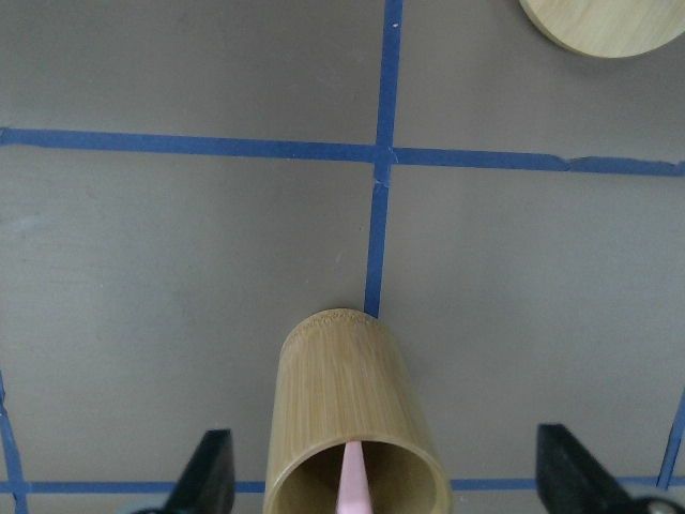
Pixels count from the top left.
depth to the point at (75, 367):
0.319m.
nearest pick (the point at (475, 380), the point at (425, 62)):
The point at (425, 62).
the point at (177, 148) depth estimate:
0.283m.
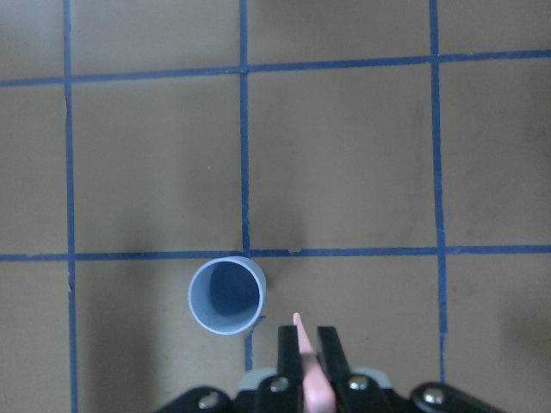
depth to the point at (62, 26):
0.544m.
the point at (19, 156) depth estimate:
0.548m.
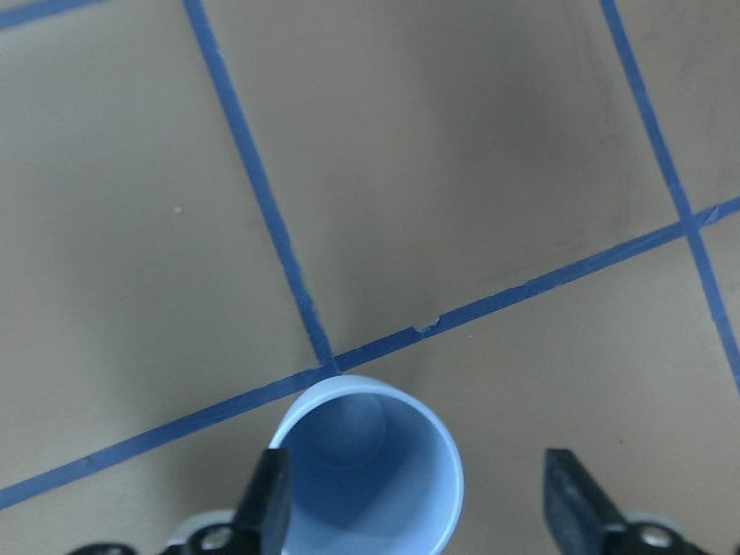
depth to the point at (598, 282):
0.328m.
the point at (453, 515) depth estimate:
0.210m.
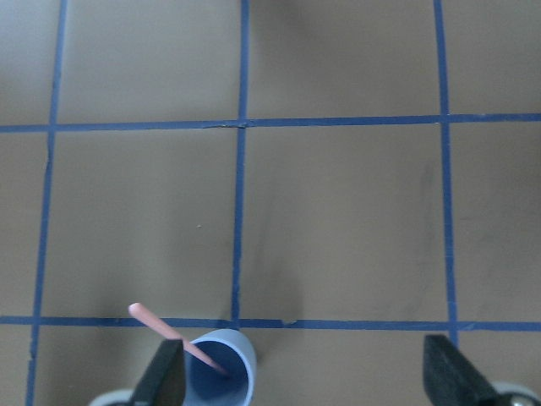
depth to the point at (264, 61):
0.488m.
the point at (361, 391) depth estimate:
0.433m.
